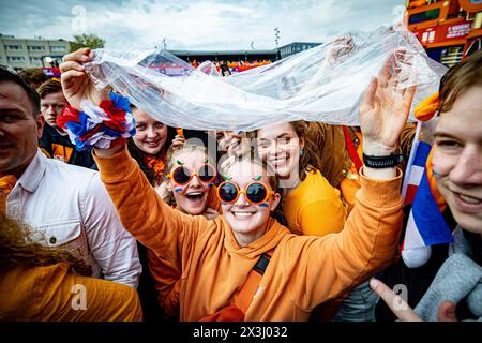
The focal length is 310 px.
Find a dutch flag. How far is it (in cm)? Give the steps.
Location: (421, 210)
Endpoints: (419, 122), (423, 264)
Size in pixels = √((423 − 419)² + (264 − 122)²) = 142 px
Actual size ≈ 30.0 cm
Depth = focal length × actual size / size in pixels = 310 × 30.0 / 142 = 65.5 cm
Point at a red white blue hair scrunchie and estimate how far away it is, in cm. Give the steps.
Location: (99, 123)
Endpoints: (60, 127), (133, 118)
Size in pixels = √((133 − 60)² + (127 − 118)²) = 74 px
Actual size ≈ 16.6 cm
Depth = focal length × actual size / size in pixels = 310 × 16.6 / 74 = 69.5 cm
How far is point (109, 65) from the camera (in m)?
0.821
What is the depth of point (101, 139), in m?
0.704
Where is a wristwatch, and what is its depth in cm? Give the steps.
Location: (382, 161)
Endpoints: (363, 162), (403, 160)
Size in pixels = √((403 − 363)² + (162 − 160)²) = 40 px
Actual size ≈ 8.3 cm
Depth = focal length × actual size / size in pixels = 310 × 8.3 / 40 = 64.3 cm
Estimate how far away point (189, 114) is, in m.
0.886
